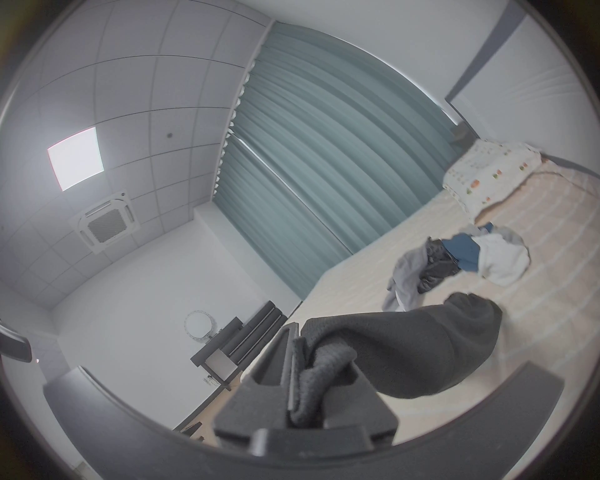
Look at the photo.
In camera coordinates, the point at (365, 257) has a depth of 4.2ft.
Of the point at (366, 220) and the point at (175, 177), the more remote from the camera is the point at (175, 177).
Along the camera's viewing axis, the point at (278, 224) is 8.0ft out.
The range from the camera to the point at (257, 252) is 10.3ft.
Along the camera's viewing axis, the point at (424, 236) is 2.4ft out.
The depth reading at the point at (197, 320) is 7.7ft.
